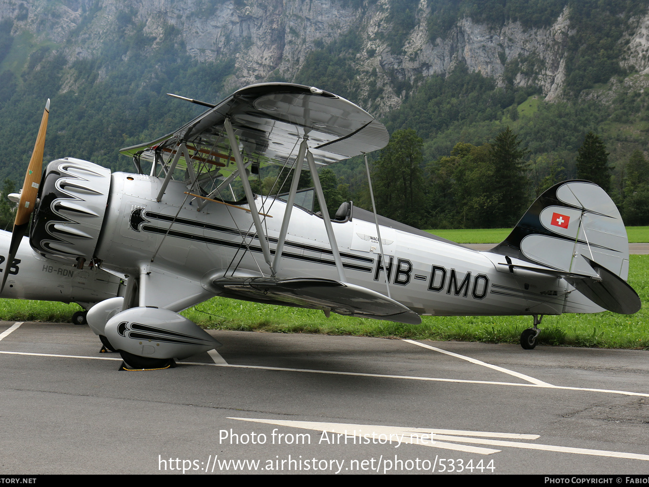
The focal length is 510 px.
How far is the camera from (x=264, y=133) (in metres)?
6.93

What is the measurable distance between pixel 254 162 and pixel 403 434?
209 inches

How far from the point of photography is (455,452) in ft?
11.6

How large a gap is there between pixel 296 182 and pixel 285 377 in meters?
2.28

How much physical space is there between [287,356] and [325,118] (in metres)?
3.38

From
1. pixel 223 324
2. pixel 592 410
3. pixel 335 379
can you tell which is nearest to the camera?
pixel 592 410

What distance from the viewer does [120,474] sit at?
120 inches

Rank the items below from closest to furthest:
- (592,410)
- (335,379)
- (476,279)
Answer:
(592,410) < (335,379) < (476,279)

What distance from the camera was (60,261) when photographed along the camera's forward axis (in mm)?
7240

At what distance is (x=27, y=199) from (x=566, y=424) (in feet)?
21.2

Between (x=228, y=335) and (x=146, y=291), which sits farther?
(x=228, y=335)

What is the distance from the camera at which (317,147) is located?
7.15 meters

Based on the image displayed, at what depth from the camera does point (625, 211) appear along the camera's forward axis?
6514 centimetres

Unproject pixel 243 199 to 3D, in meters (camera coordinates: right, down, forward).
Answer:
(-1.15, -0.63, 7.28)

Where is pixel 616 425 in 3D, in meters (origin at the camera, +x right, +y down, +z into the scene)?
(2.37, 1.48, 4.17)

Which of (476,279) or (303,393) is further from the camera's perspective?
(476,279)

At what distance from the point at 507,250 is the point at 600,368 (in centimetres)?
262

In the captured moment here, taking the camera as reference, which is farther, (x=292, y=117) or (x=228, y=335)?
(x=228, y=335)

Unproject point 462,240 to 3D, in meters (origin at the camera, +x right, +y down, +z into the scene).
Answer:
(10.30, -0.20, 38.30)

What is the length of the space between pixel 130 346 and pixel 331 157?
158 inches

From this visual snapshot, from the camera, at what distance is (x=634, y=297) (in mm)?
7468

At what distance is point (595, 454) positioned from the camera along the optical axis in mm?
3496

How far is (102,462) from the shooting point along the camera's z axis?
127 inches
